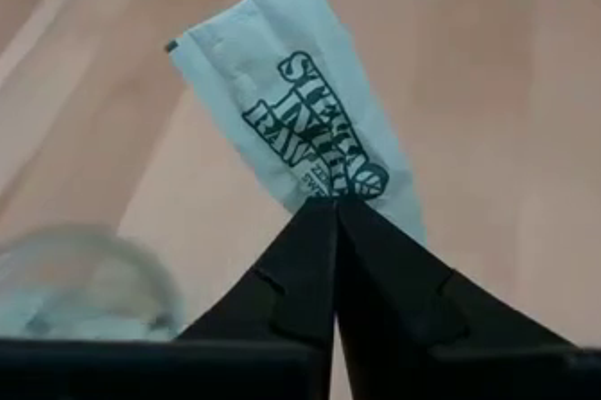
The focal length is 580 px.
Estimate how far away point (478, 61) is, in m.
0.250
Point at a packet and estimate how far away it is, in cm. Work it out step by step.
Position in the image: (298, 117)
Edges: (252, 167), (376, 96)
Span in pixels = sqrt((376 - 252)**2 + (167 - 96)**2) = 143 px
True span ~ 2.6 cm
Distance = focal length * true span / span in pixels = 580 * 2.6 / 143 = 10.5 cm
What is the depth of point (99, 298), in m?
0.199
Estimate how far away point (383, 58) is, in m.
0.254
